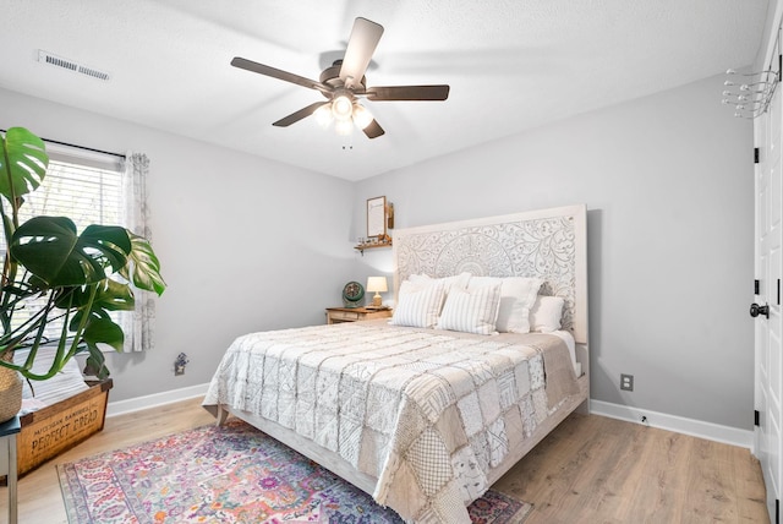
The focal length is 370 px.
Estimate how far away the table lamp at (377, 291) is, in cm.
450.4
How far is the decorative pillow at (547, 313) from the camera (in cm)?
300.2
